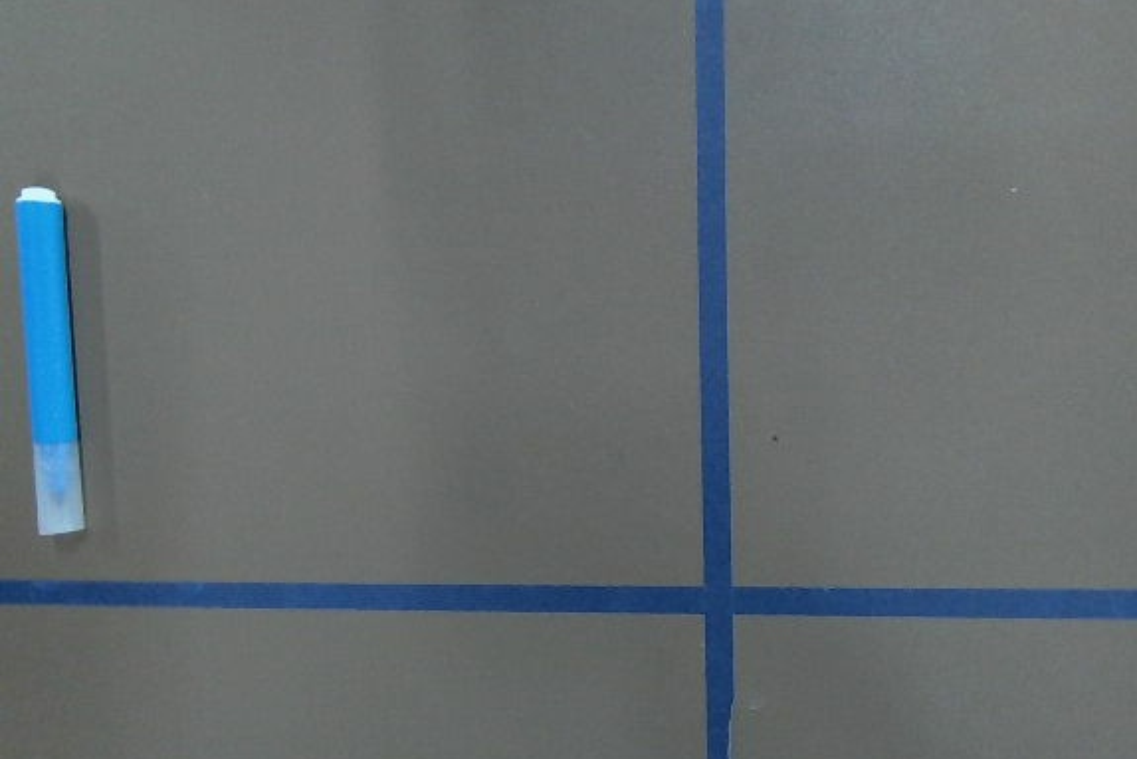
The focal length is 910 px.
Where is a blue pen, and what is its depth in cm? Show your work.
Pixel: (42, 220)
Opposite edges: (38, 186), (62, 532)
Span in the image = √((62 − 38)² + (532 − 186)²) = 347 px
Actual span ≈ 13.5 cm
Depth = focal length × actual span ÷ span in the image = 910 × 13.5 ÷ 347 = 35.4 cm
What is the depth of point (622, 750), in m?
0.335
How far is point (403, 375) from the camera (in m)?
0.343
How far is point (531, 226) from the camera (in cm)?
33.4
